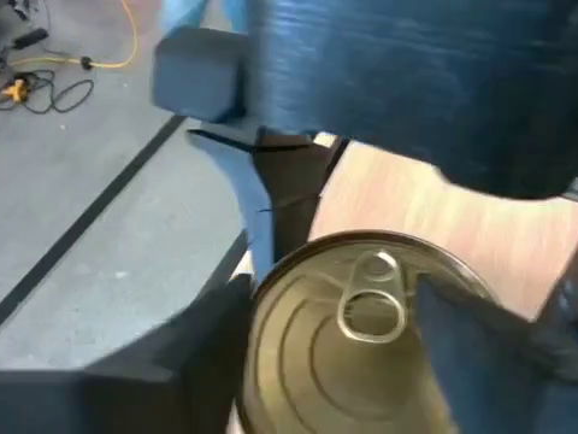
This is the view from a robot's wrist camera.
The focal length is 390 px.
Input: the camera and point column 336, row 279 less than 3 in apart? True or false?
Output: false
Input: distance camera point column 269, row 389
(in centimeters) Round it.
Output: around 10 cm
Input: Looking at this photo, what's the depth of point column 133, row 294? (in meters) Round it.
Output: around 1.23 m
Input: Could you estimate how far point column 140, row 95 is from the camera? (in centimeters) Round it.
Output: around 183 cm
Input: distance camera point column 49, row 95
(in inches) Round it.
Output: around 77 in
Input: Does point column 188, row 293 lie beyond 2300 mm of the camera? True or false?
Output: false
